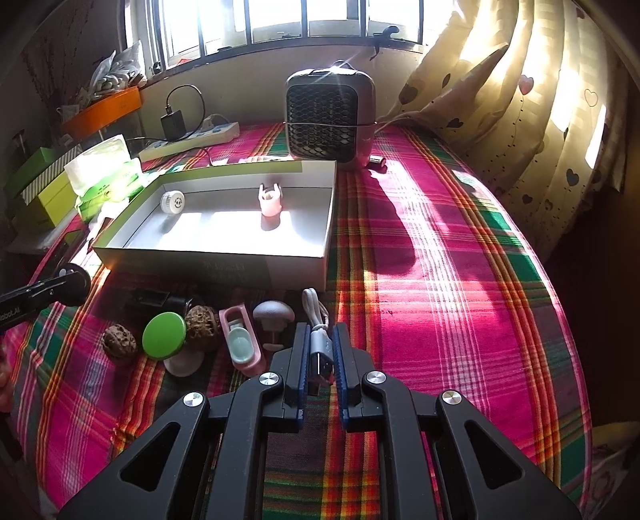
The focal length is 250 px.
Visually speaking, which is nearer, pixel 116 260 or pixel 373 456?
pixel 373 456

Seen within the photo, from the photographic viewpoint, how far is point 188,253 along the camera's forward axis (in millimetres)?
160

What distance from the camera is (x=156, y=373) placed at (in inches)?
5.27

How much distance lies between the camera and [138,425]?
0.107 meters

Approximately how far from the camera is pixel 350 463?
100mm

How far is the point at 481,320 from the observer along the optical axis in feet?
0.499

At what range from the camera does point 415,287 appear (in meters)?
0.177

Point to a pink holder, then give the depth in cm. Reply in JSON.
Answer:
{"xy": [242, 343], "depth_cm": 12.9}

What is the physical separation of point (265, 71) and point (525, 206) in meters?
0.818

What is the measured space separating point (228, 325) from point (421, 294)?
0.137m

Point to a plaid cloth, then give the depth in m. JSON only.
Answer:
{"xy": [440, 280], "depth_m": 0.180}

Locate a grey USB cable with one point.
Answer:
[317, 332]

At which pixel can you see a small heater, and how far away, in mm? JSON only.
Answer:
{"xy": [329, 116], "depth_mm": 248}

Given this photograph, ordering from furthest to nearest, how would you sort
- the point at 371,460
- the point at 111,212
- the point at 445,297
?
the point at 111,212
the point at 445,297
the point at 371,460

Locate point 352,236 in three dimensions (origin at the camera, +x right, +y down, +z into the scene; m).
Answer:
(0.031, -0.028, 0.217)

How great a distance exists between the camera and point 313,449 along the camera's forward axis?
0.107 m

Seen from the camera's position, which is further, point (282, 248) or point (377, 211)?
point (377, 211)

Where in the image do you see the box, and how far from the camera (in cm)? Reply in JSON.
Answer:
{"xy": [224, 260], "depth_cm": 16.2}

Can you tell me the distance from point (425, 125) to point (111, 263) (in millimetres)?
595

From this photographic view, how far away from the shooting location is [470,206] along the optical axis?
25.1cm

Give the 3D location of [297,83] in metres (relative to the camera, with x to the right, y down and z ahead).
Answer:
(-0.024, -0.221, 0.234)

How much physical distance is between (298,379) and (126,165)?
45.5 cm
